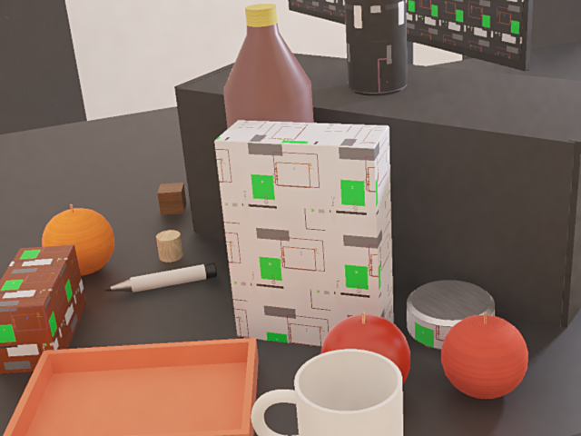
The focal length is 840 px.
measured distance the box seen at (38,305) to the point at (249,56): 30.9 centimeters
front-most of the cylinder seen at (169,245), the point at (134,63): the cylinder seen at (169,245)
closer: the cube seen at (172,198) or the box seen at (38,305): the box
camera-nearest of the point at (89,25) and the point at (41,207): the point at (41,207)
